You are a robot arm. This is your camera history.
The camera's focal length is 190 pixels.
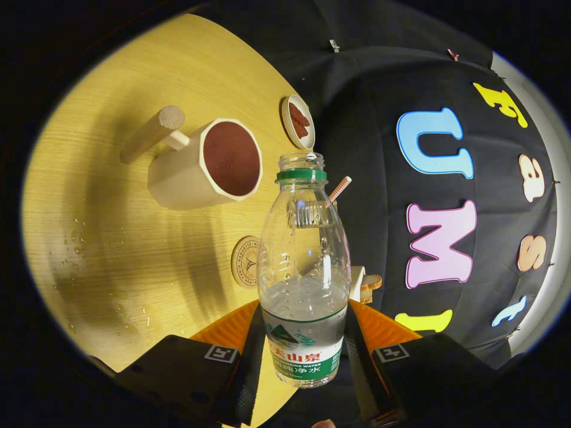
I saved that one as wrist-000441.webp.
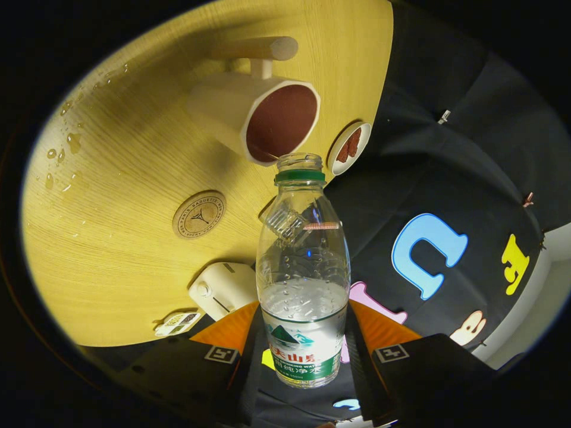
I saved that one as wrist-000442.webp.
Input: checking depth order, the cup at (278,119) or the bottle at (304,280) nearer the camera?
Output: The bottle
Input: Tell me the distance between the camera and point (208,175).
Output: 23.5 cm
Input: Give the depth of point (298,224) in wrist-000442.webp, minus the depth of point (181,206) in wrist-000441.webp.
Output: -8.9 cm
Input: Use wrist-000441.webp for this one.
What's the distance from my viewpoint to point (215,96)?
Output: 26.7 cm
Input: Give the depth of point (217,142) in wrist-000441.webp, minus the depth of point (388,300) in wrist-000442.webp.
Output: -36.5 cm
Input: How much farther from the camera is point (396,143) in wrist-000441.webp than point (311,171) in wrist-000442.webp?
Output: 45.1 cm
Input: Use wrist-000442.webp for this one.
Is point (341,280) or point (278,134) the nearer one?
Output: Point (341,280)
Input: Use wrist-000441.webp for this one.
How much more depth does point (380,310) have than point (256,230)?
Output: 27.5 cm
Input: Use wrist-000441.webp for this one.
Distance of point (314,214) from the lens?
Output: 10.5 cm
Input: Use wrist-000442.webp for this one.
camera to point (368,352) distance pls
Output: 6.1 cm
